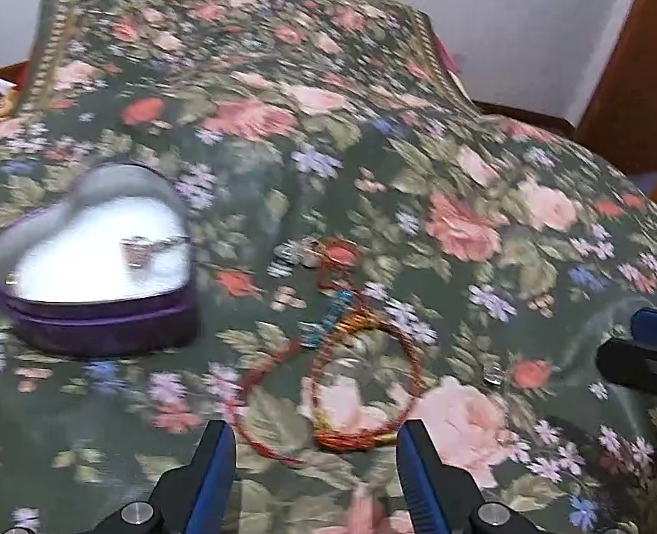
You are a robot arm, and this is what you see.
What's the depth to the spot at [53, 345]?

I'd estimate 14.8 cm.

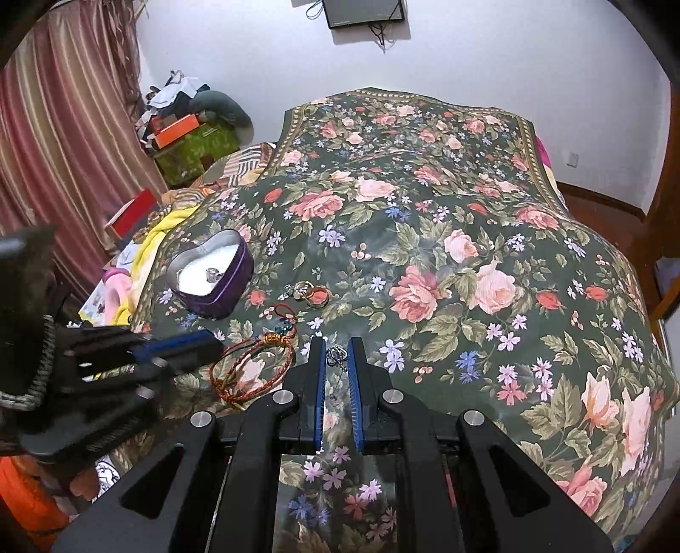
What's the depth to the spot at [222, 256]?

I'd estimate 25.9 cm.

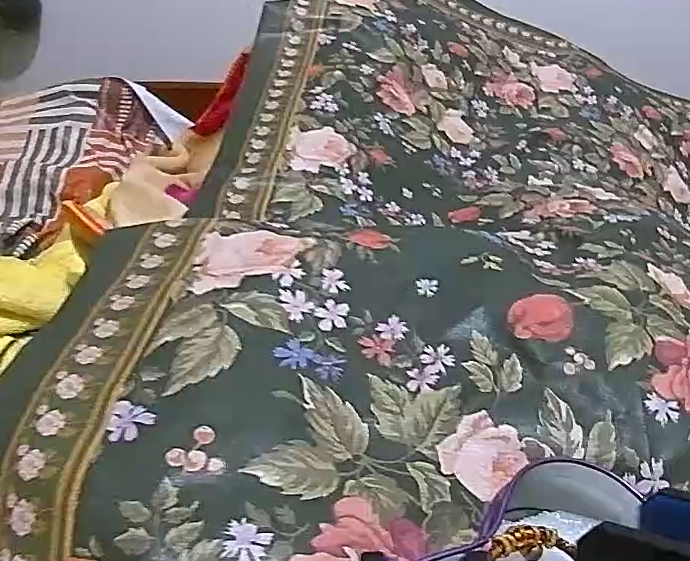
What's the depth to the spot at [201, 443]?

I'd estimate 18.1 cm.

